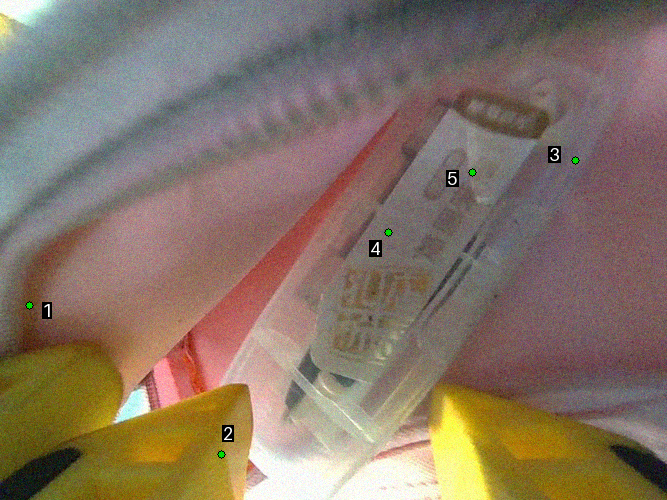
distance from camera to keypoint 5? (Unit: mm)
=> ~109 millimetres
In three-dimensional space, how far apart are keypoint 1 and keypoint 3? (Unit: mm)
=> ~128 millimetres
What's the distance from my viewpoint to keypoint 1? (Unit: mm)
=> ~74 millimetres
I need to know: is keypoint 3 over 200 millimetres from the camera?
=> no
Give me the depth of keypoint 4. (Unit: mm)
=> ~108 millimetres
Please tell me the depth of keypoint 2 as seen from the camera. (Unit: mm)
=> ~69 millimetres
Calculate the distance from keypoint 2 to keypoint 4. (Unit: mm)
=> ~65 millimetres
